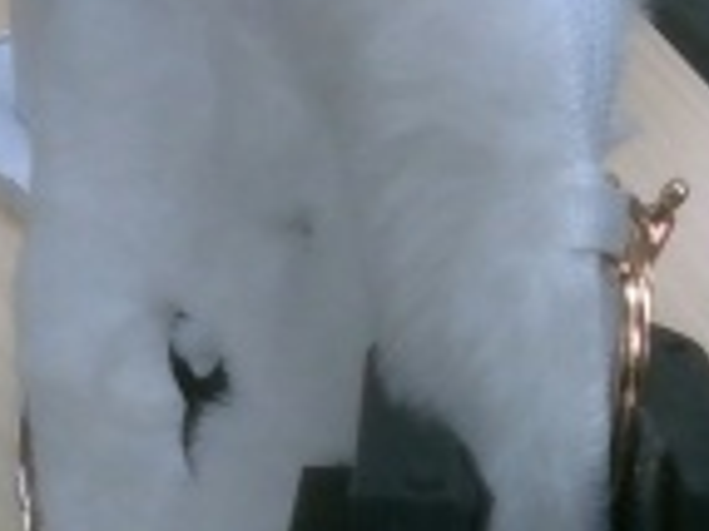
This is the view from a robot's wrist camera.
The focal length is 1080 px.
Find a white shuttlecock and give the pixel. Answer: I don't see any white shuttlecock in this image.
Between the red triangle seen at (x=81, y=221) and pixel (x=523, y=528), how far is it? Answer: I can't spot any red triangle.
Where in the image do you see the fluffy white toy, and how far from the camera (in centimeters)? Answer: (x=344, y=166), 9.9 cm
